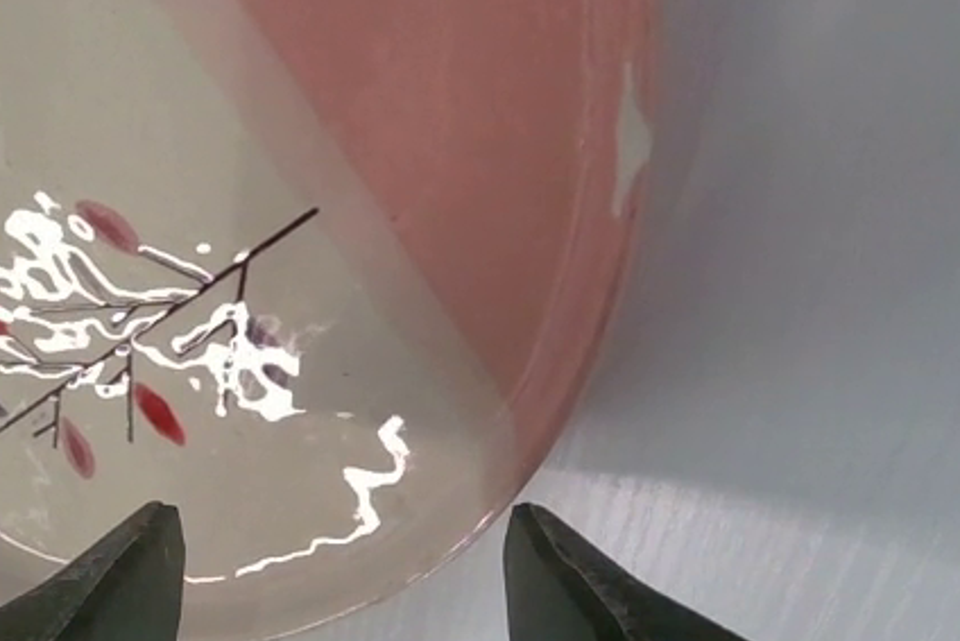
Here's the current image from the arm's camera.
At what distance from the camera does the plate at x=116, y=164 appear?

~162 mm

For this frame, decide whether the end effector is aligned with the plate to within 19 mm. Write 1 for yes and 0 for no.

0

